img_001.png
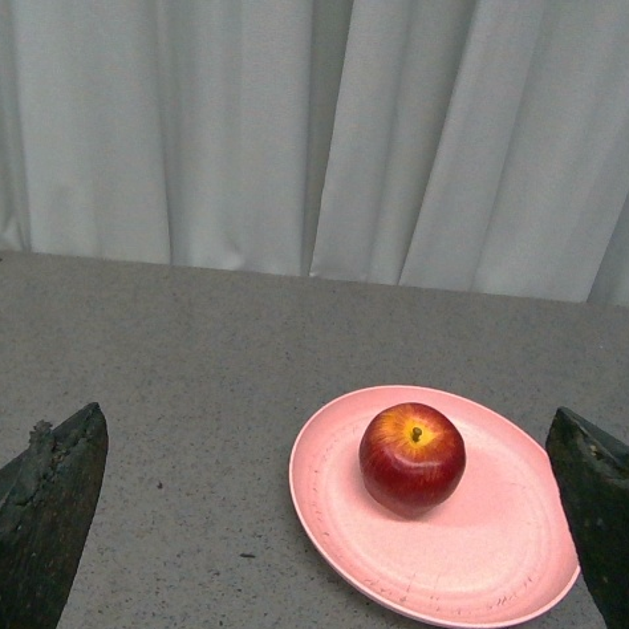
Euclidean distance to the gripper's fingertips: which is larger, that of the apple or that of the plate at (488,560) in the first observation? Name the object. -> the plate
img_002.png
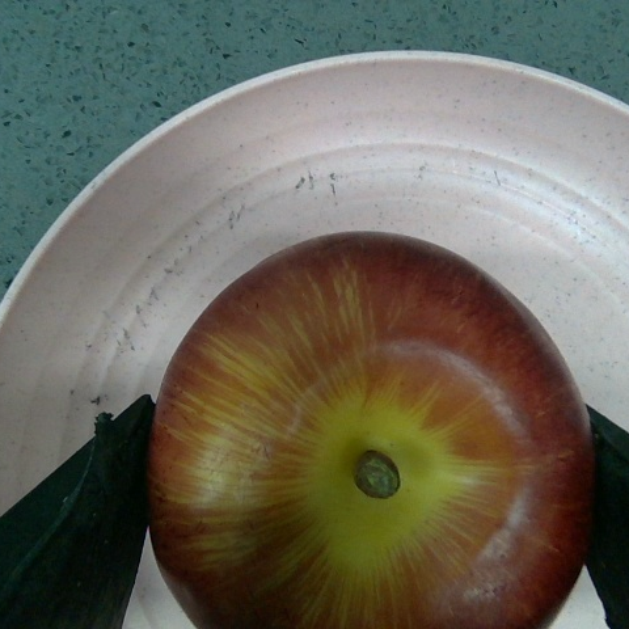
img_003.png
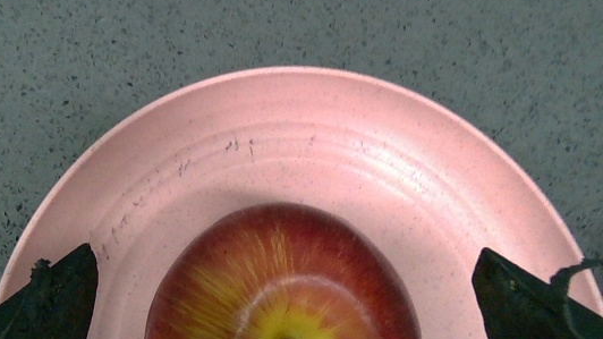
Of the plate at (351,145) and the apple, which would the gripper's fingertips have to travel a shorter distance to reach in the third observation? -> the apple
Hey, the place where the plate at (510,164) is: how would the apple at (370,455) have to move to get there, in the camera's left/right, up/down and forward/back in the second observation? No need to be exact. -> 5 cm to the right, 7 cm up, 8 cm forward
